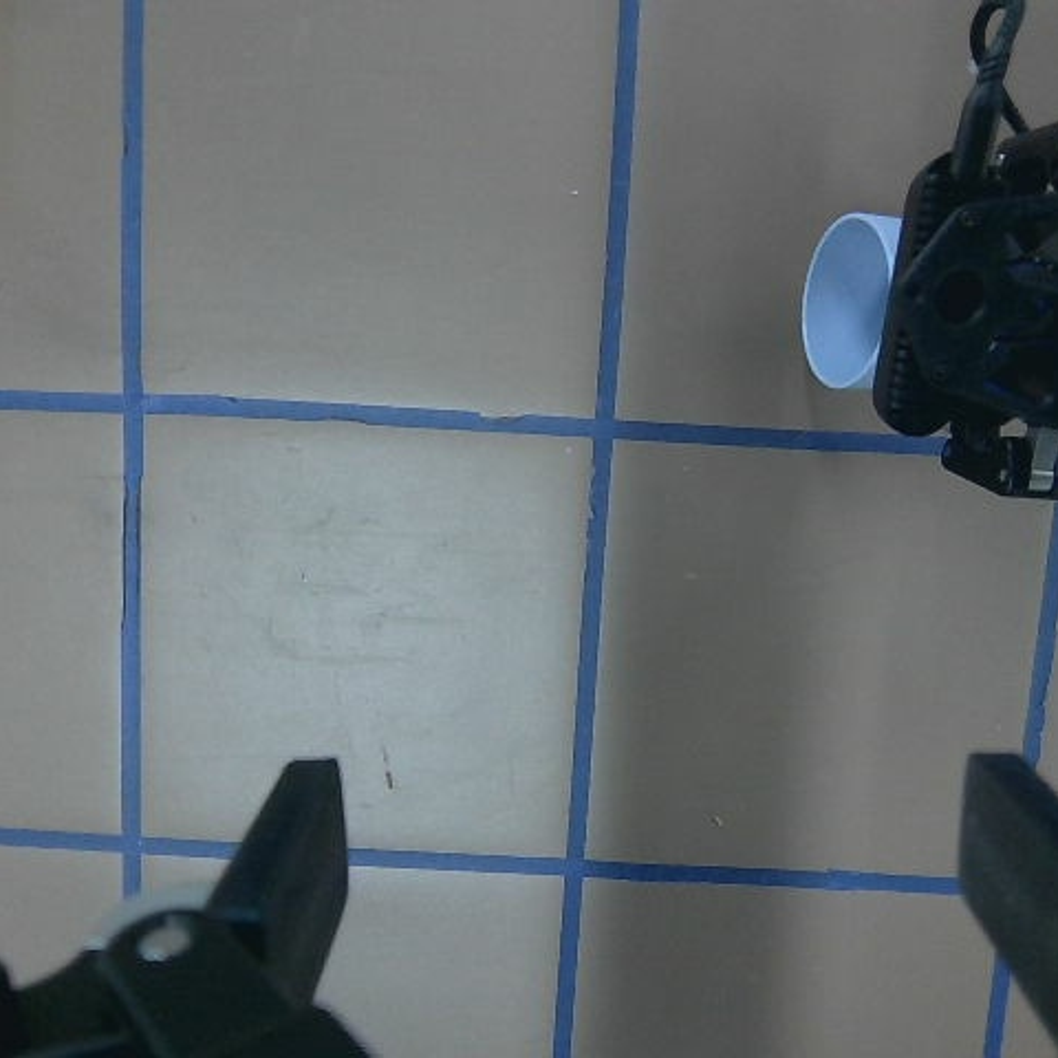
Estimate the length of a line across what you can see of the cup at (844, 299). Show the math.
Real span ~ 7.4 cm
Opposite edges: (829, 387), (860, 215)
Apparent span = sqrt((860 - 829)**2 + (387 - 215)**2) = 175 px
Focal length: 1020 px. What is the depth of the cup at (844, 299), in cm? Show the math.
Depth = focal length * real span / apparent span = 1020 * 7.4 / 175 = 43.1 cm
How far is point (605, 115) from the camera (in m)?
0.52
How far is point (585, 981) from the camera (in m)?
0.55
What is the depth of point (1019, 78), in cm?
51.5
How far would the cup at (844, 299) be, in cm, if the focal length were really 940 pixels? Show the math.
Depth = focal length * real span / apparent span = 940 * 7.4 / 175 = 39.7 cm
